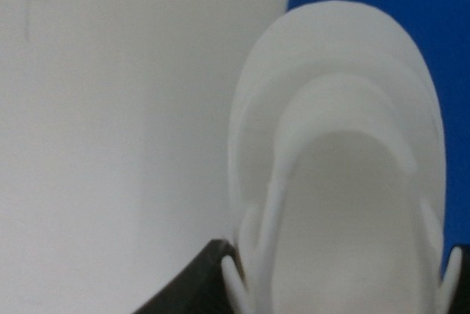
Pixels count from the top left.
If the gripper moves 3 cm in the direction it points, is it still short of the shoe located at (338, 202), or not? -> no
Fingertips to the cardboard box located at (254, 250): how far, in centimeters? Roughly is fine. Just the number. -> cardboard box not found
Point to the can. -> not visible
